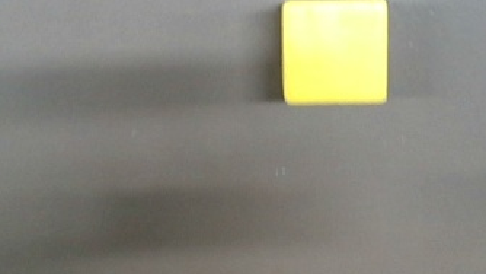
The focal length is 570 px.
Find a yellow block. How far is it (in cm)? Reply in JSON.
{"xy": [333, 35], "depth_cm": 26.3}
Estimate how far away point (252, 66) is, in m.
0.314
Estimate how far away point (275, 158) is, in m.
0.321
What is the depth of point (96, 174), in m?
0.326
